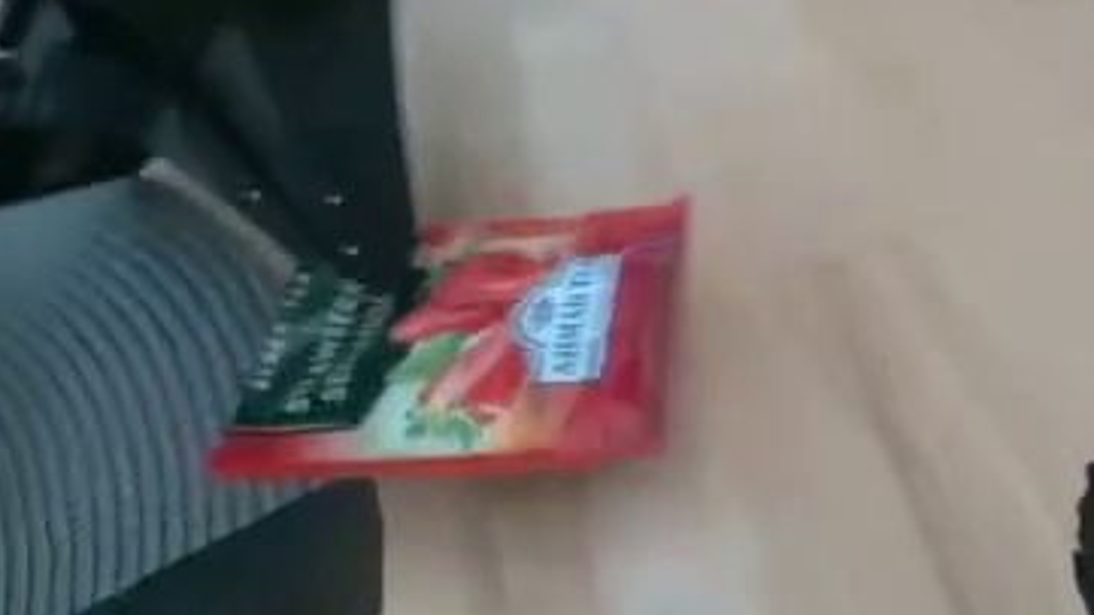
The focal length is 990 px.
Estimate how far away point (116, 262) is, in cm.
23.7
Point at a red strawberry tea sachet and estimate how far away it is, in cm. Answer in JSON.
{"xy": [498, 380], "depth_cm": 15.7}
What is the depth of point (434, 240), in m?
0.186
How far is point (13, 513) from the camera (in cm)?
20.1
